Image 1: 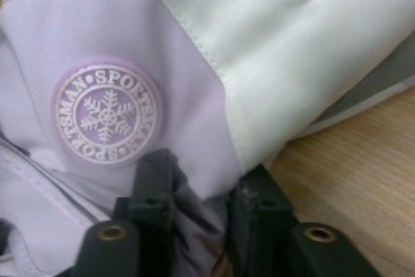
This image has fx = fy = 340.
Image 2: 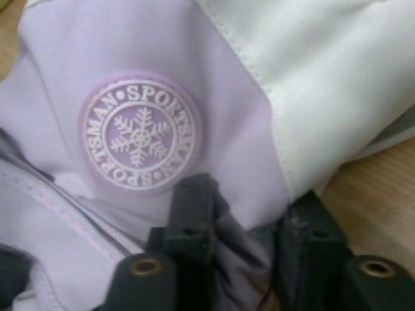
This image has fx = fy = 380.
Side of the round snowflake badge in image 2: left.
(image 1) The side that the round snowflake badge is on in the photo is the left.
